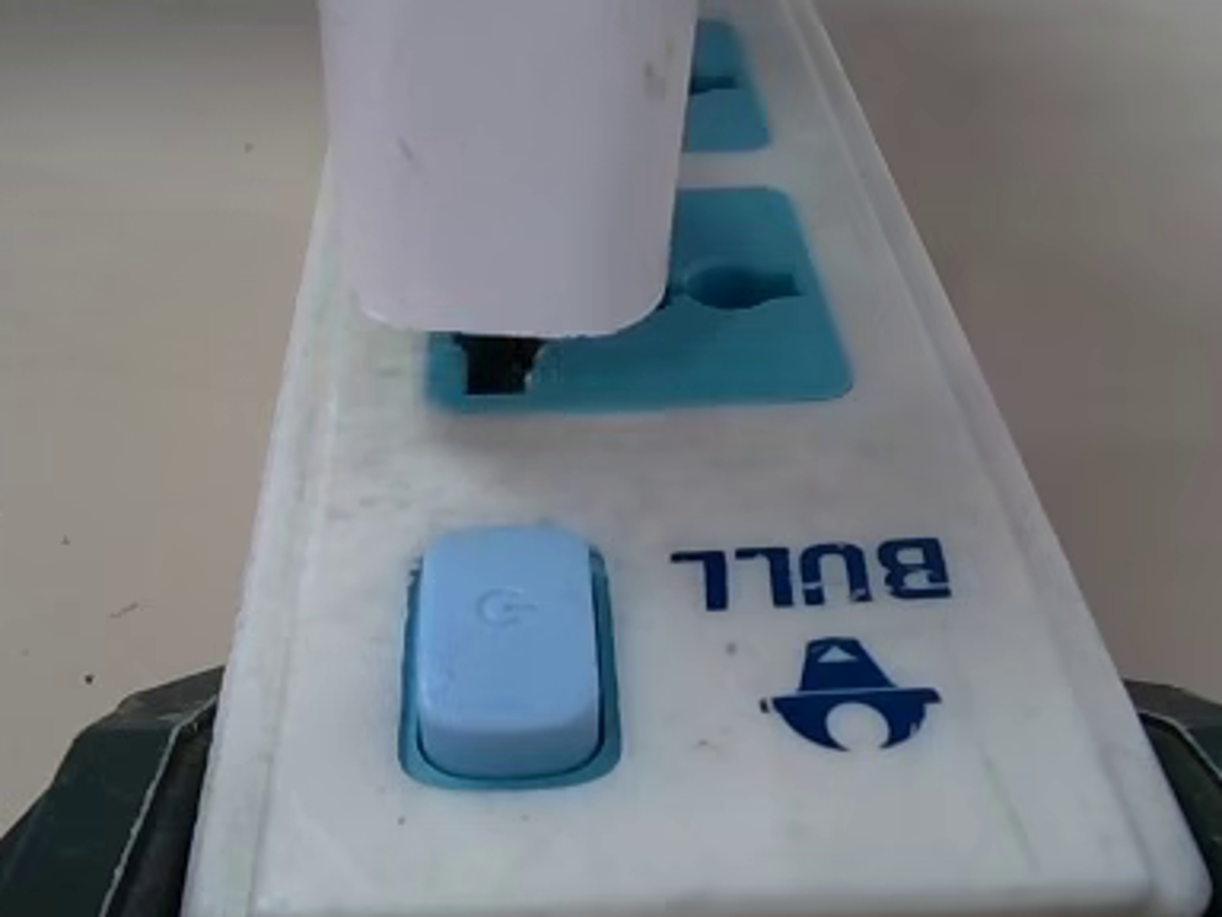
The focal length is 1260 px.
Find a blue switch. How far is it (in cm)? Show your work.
Location: (504, 654)
Edge pixels: (404, 650), (604, 659)
Apparent size = sqrt((604 - 404)^2 + (659 - 650)^2) = 200 px
Physical size ≈ 1.2 cm
Distance = focal length * physical size / apparent size = 1260 * 1.2 / 200 = 7.6 cm
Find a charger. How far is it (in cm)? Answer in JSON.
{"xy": [501, 78], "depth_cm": 7.4}
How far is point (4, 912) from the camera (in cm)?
6.4
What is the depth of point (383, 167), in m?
0.079
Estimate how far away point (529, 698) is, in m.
0.071
